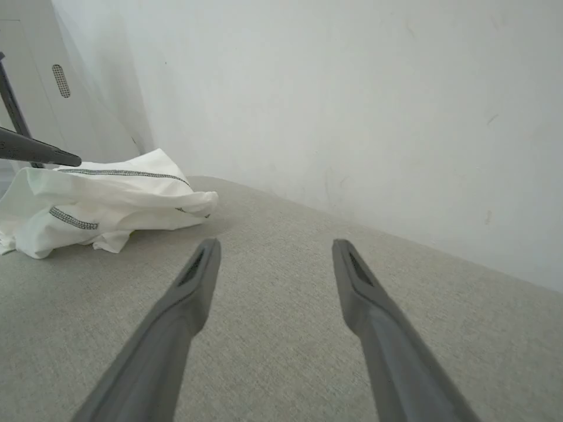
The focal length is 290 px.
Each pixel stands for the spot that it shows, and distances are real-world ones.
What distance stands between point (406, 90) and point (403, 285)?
30.1 cm

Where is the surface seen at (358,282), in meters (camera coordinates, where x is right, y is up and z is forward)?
(0.024, -0.022, 0.089)

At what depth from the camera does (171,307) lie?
0.07m

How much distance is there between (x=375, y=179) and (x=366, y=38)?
206mm

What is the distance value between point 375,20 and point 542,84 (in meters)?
0.22

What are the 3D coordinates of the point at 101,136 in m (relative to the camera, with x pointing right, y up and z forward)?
(-0.590, 0.245, 0.954)

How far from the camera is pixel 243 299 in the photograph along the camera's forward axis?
0.732ft

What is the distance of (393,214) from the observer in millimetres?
491

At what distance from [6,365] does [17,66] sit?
885mm

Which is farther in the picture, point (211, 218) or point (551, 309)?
point (211, 218)

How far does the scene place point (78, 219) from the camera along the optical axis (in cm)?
28.2

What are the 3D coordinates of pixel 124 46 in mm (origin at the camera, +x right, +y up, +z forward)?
(-508, 531, 954)

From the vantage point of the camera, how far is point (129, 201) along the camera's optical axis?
291 millimetres

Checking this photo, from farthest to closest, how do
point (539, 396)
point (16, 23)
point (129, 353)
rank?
point (16, 23) → point (539, 396) → point (129, 353)

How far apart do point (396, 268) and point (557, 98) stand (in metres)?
0.27

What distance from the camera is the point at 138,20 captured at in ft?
2.75

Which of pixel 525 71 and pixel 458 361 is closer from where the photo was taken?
pixel 458 361

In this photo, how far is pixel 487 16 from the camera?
0.33 meters

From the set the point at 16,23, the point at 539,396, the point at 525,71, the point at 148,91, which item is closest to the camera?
the point at 539,396

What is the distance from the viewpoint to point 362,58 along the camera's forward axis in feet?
1.45

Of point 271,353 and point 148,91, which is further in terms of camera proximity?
point 148,91

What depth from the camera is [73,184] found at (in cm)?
28.6

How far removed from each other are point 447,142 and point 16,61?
1.01 metres
